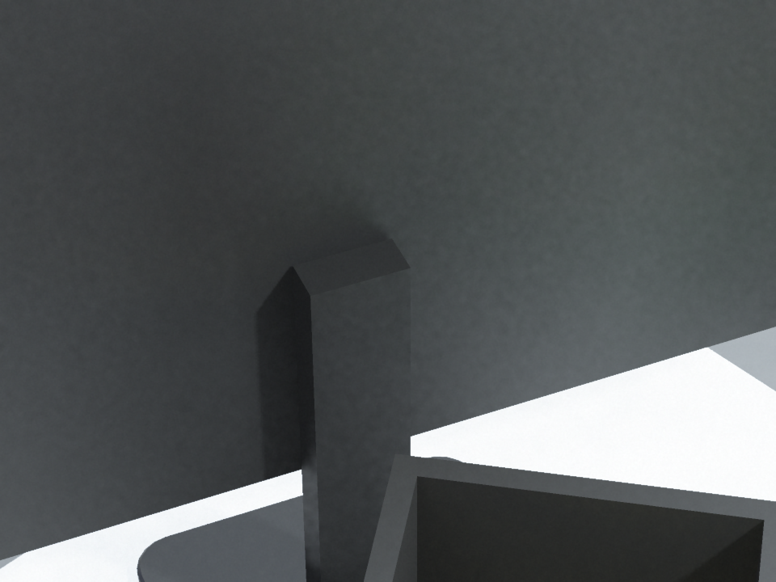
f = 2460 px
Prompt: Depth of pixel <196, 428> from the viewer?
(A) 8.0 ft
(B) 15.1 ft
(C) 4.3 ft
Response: (C)

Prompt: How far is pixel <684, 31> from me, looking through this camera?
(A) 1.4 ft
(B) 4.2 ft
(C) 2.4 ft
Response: (B)

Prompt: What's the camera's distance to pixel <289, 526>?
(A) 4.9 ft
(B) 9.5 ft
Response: (A)

